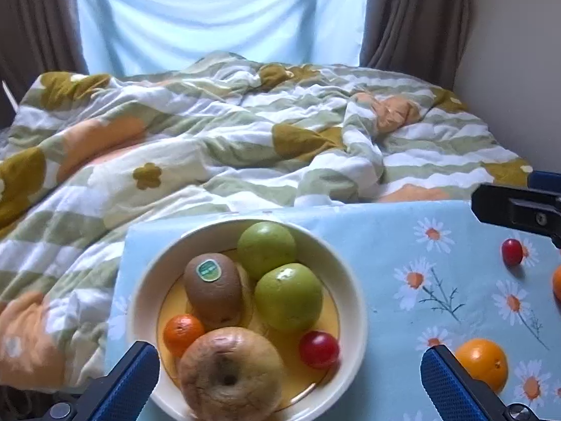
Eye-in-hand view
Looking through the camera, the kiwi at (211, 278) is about 25.0 cm away.
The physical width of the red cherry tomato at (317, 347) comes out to 3.1 cm.
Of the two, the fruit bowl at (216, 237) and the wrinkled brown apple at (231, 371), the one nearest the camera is the wrinkled brown apple.
